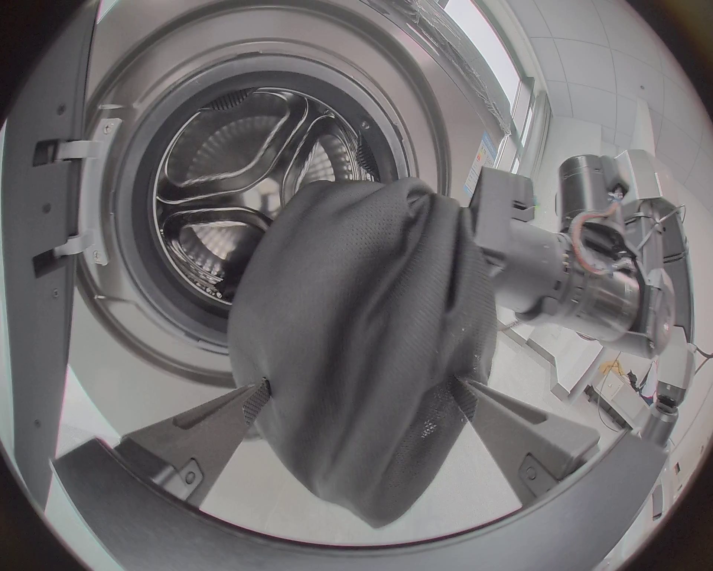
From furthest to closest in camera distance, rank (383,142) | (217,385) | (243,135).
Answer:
(243,135), (217,385), (383,142)

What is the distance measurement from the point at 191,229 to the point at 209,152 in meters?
0.17

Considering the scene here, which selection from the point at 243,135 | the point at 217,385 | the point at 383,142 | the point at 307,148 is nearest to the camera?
the point at 383,142

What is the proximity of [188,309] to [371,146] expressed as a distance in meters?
0.29

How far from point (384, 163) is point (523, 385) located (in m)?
1.54

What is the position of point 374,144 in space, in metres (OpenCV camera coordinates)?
(0.021, -0.163, 0.193)

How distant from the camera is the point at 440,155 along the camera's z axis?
21.1 centimetres

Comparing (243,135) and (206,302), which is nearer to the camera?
(206,302)

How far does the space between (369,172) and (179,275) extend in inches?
11.23

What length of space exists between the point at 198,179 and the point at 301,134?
24.4cm

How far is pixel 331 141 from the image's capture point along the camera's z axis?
1.342 ft

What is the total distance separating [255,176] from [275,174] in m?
0.04

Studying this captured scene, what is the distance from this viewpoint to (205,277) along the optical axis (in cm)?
38.0

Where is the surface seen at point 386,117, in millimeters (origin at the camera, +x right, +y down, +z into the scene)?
(31, -171, 158)

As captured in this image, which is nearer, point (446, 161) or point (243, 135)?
point (446, 161)

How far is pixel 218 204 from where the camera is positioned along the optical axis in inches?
13.45

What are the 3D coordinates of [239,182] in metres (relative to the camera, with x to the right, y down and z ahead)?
(-0.243, -0.212, 0.335)

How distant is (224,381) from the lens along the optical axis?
0.708ft

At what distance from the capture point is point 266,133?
32.5 cm

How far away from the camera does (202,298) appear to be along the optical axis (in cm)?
21.2

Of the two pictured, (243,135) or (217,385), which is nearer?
(217,385)

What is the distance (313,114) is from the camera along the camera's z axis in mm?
346

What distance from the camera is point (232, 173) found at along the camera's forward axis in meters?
0.32
